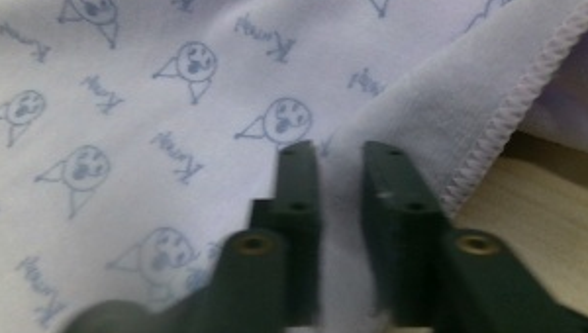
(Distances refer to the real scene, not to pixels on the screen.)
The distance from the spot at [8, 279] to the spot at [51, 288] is 19 mm.
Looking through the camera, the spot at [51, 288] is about 126 mm away.
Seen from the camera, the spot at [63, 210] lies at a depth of 148 mm.
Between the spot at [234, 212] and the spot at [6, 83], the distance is 143 mm.
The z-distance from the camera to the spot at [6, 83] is 194 mm.
